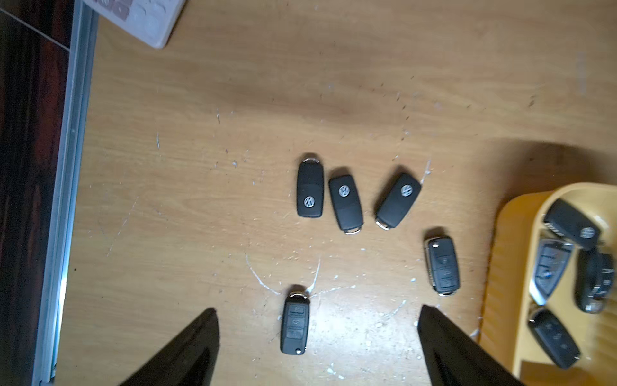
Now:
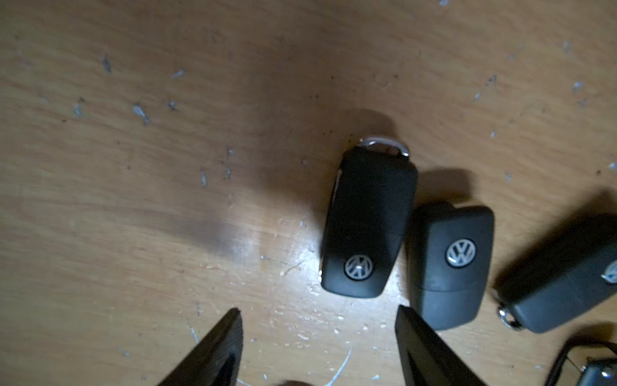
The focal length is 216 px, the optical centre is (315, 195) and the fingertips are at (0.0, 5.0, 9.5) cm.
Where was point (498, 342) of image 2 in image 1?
[389, 245]
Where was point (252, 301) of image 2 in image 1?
[271, 234]
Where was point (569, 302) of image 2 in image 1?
[397, 208]
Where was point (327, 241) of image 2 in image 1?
[297, 194]
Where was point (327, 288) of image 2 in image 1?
[299, 214]
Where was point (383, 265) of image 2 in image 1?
[318, 199]
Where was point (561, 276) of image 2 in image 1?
[388, 196]
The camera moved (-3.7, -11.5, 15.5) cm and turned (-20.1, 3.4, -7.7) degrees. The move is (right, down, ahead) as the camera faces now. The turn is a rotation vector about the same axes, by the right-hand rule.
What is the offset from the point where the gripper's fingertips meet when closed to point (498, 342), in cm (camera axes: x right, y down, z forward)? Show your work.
In image 1: (389, 245)
Lens distortion: small
Without the rotation = (389, 245) rotated by (20.1, -3.4, 7.7) degrees = (371, 176)
Parallax in y = 176 - 342 = -166 px
Pixels from centre = 176 - 195 = -19 px
Depth = (focal length * move down - pixels from centre * move ahead) / parallax = (216 * (-11.5) - (-19) * 15.5) / (-166) = (-2484 - (-294.5)) / (-166) = -2189.5 / (-166) = 13.2 cm
Right of the camera: about 11.2 cm
Down from the camera: about 8.5 cm
Offset = (right, down, depth) - fingertips = (11.2, 8.5, 13.2) - (0.0, 5.0, 9.5) = (11.2, 3.5, 3.7) cm
Between the fingers? no
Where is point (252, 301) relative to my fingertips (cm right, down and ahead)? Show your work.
In image 1: (271, 234)
Lens distortion: small
Without the rotation = (271, 234) rotated by (20.1, -3.4, 7.7) degrees = (257, 150)
Parallax in y = 150 - 301 = -151 px
Pixels from centre = 150 - 195 = -45 px
Depth = (focal length * move down - pixels from centre * move ahead) / parallax = (216 * (-11.5) - (-45) * 15.5) / (-151) = (-2484 - (-697.5)) / (-151) = -1786.5 / (-151) = 11.8 cm
Right of the camera: about -3.5 cm
Down from the camera: about 5.5 cm
Offset = (right, down, depth) - fingertips = (-3.5, 5.5, 11.8) - (0.0, 5.0, 9.5) = (-3.5, 0.5, 2.3) cm
Between the fingers? no
